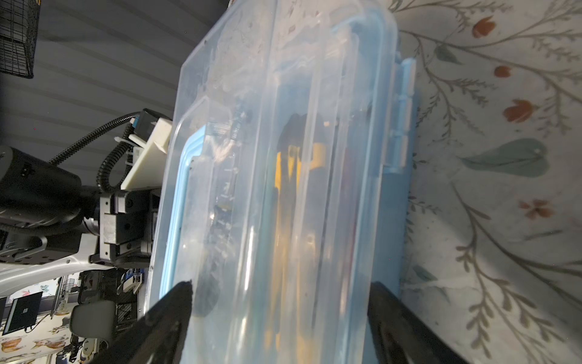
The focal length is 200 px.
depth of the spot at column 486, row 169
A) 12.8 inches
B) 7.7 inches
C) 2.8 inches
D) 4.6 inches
D
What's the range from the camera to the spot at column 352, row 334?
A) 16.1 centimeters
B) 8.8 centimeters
B
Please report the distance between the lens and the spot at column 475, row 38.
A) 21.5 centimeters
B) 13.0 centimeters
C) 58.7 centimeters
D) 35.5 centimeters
B
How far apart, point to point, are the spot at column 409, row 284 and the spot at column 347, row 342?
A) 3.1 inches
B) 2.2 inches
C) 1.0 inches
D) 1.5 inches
A
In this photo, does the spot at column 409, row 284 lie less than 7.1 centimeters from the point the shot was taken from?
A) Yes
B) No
B
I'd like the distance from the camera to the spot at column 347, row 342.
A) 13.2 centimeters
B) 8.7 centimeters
B
